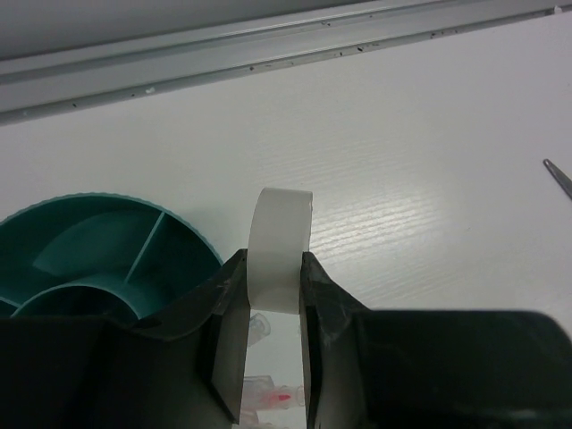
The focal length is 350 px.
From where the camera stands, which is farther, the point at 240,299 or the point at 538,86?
the point at 538,86

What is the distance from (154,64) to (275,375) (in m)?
0.282

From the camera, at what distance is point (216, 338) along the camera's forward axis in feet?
0.259

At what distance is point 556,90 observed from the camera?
0.352m

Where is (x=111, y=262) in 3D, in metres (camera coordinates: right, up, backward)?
(-0.120, -0.029, -0.235)

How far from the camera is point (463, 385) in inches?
1.19

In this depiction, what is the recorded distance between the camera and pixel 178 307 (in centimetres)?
8.7

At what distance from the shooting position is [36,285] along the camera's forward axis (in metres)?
0.198

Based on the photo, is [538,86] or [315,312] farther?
[538,86]

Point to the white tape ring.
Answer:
(281, 237)

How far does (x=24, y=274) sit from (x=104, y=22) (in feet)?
0.719

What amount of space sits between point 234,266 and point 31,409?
91mm

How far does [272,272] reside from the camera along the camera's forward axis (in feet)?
0.431

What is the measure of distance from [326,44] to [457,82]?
0.430ft

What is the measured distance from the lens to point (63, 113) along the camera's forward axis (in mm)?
272

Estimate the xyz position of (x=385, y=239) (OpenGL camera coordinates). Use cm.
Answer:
(8.6, -1.8, -30.9)

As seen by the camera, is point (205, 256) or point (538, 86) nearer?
point (205, 256)

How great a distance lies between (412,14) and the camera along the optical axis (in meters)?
0.348

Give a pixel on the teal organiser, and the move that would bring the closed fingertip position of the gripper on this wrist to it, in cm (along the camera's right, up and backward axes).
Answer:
[80, 255], offset (-12.9, -0.7, -7.5)
